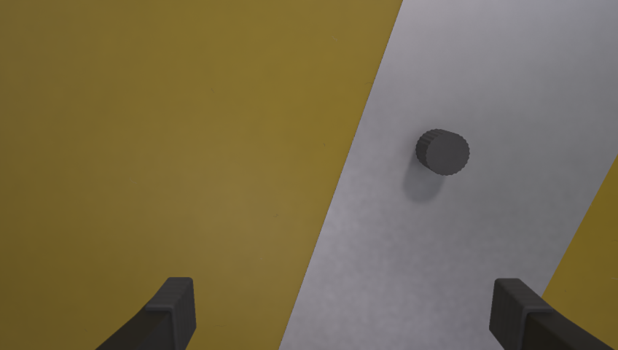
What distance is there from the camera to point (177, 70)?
30.1 cm

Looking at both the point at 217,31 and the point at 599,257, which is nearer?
the point at 217,31

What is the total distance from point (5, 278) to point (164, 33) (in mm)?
287

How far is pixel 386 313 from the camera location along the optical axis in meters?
0.350

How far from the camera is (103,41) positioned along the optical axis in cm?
29.6

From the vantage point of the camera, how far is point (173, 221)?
33.2cm

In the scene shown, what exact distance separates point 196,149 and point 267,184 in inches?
2.78

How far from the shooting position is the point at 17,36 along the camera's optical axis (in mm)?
295

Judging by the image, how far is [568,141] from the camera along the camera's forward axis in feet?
1.018

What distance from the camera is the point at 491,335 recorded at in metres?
0.355

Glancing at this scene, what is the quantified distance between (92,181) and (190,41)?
0.156 m

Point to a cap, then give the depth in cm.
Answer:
[442, 152], 28.4 cm

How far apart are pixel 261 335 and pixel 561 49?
0.377 meters

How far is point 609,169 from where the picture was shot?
318mm

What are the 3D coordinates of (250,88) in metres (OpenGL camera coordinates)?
(-0.050, 0.074, -0.304)

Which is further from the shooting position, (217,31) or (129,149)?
(129,149)

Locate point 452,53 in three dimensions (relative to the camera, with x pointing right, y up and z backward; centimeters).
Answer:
(11.9, 10.1, -29.4)
